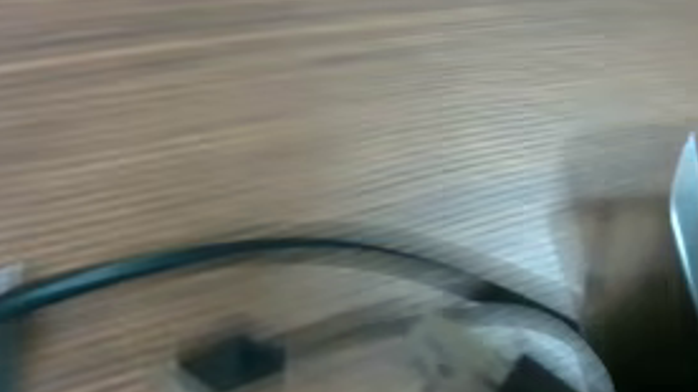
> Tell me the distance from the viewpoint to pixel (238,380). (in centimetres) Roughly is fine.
19 cm
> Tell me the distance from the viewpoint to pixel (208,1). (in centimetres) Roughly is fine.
21 cm
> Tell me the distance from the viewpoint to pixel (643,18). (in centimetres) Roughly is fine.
28 cm
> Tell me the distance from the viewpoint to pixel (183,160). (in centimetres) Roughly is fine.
20 cm
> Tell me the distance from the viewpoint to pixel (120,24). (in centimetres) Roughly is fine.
20 cm
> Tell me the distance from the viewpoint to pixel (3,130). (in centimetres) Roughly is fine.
18 cm
